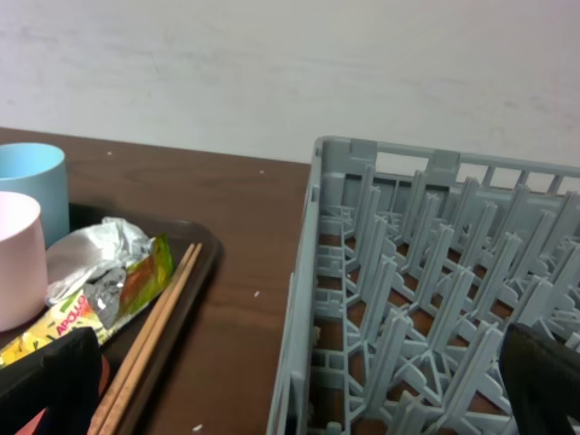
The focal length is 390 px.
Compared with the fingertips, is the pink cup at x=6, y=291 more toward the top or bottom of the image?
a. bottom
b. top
b. top
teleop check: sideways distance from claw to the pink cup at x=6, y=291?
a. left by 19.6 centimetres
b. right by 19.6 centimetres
a. left by 19.6 centimetres
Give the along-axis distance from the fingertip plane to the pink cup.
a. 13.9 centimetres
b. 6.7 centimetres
a. 13.9 centimetres
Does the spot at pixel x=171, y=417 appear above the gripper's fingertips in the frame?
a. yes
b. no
b. no
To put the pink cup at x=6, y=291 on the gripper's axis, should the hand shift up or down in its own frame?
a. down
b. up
a. down
